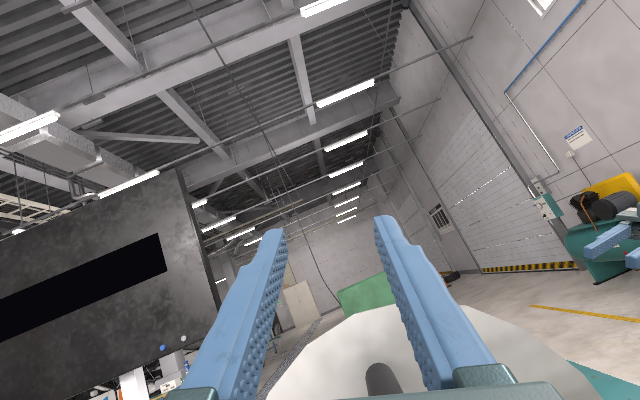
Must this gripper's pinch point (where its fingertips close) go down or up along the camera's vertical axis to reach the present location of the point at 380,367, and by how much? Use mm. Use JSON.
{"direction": "down", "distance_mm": 110}

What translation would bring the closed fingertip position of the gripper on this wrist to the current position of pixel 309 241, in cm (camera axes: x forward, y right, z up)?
(1596.7, -57.1, -221.7)

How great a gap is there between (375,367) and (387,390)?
52mm

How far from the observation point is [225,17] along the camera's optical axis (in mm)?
4524

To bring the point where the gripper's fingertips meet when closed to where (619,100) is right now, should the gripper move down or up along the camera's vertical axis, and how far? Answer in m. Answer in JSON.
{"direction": "up", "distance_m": 0.979}

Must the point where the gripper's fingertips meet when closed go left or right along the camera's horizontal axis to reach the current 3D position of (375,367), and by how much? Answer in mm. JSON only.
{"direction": "right", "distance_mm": 38}

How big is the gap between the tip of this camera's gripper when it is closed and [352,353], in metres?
0.166

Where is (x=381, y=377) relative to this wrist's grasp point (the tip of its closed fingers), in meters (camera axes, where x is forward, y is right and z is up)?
(0.043, 0.038, -0.105)

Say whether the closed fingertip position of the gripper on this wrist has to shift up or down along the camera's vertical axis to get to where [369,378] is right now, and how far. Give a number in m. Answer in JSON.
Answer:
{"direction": "down", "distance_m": 0.114}

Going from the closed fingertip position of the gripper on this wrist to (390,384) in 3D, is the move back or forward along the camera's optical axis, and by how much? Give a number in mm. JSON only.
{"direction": "forward", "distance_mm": 29}

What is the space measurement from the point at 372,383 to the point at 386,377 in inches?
0.42

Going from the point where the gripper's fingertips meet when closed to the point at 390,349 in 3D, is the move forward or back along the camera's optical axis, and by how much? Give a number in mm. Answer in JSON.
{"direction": "forward", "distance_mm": 108}

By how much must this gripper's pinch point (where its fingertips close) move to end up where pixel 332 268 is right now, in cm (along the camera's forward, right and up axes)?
(1549.8, 64.9, -356.5)

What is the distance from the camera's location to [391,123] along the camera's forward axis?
9.040 meters

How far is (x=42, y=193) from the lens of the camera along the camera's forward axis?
6591 millimetres

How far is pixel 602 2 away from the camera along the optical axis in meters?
2.692

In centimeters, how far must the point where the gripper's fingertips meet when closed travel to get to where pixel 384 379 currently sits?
11.7

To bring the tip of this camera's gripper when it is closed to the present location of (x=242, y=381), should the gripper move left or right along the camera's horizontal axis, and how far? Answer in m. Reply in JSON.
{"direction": "left", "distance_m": 0.026}

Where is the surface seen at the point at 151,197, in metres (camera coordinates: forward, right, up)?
(1.213, -0.683, 0.010)

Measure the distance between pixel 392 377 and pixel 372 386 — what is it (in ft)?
0.062
